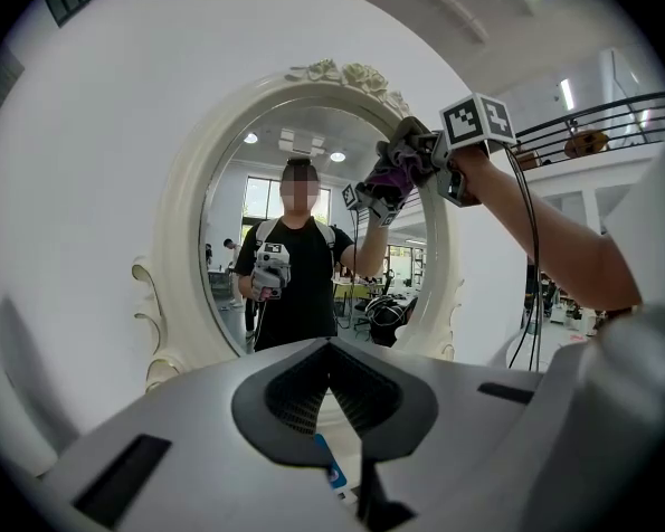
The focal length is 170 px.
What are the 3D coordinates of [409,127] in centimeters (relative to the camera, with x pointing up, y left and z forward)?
(26.7, -15.3, 25.5)

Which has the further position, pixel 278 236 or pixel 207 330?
pixel 278 236

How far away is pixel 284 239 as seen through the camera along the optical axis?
746mm

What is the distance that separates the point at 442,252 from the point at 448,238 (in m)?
0.03

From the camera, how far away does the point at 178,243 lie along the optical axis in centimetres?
15.3

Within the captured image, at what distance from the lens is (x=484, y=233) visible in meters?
0.41

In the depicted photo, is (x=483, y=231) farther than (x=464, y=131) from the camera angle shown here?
Yes

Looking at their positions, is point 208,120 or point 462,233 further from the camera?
point 462,233

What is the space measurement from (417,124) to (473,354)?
65.3cm

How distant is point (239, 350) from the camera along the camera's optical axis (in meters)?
0.22

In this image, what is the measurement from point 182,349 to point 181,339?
1.5 centimetres

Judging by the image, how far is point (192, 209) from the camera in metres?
0.16

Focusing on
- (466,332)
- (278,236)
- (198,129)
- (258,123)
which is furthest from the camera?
(278,236)

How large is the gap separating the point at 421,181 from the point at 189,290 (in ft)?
1.50

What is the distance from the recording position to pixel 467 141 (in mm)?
151

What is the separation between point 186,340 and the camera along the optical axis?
158mm

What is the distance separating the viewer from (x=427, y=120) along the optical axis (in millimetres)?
306

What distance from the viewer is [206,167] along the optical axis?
163 millimetres

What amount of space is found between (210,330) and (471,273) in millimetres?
556

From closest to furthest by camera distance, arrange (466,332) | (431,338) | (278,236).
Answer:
(431,338) < (466,332) < (278,236)

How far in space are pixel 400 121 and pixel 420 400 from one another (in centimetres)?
44.2

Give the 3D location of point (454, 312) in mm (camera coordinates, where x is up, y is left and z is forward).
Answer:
(-114, -292, 351)

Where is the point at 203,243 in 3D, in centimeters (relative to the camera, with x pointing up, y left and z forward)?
(3.1, 17.9, 20.0)
